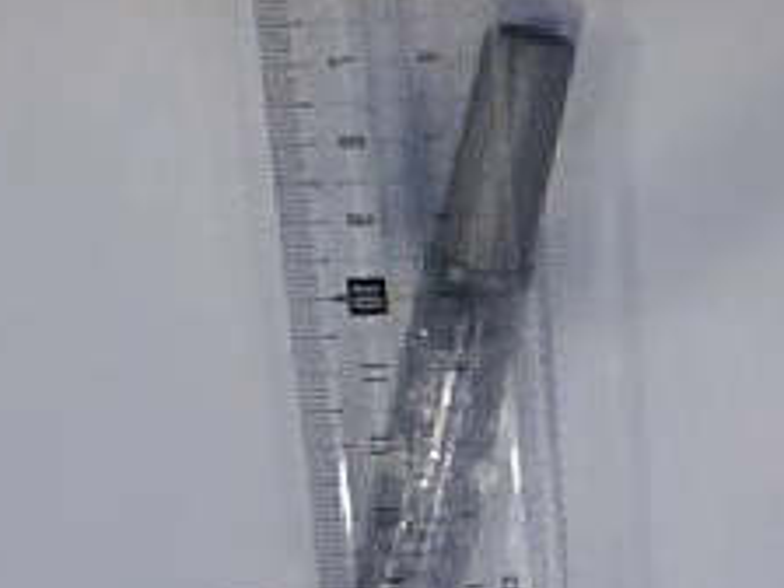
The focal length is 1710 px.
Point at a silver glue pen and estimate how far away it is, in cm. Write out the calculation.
Pixel: (477, 274)
Edge pixels: (393, 455), (482, 474)
Apparent size = √((482 − 393)² + (474 − 455)²) = 91 px
Actual size ≈ 1.2 cm
Depth = focal length × actual size ÷ apparent size = 1710 × 1.2 ÷ 91 = 22.5 cm
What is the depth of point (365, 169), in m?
0.22
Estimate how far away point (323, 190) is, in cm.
21.7
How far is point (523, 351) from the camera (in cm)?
23.1
